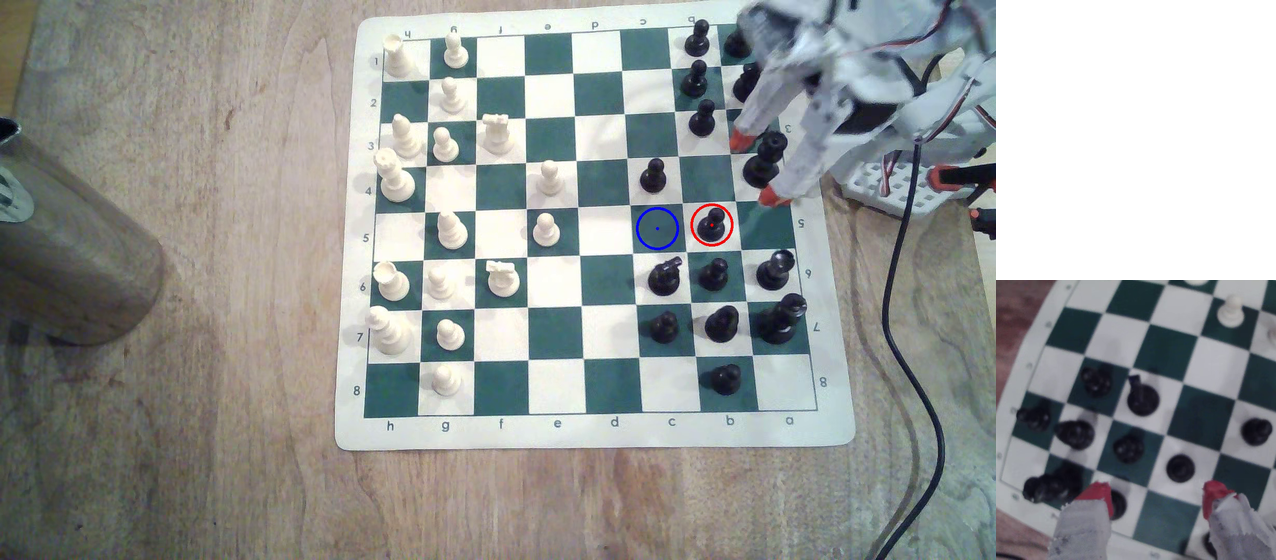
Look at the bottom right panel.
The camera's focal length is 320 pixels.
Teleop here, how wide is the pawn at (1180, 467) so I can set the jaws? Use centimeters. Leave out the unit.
1.7
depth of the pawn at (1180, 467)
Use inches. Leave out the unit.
7.1
